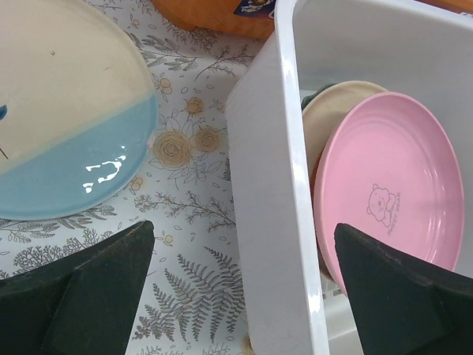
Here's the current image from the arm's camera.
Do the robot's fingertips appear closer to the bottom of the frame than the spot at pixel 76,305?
No.

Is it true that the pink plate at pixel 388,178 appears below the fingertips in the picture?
No.

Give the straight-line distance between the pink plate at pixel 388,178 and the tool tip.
About 201 millimetres straight-line.

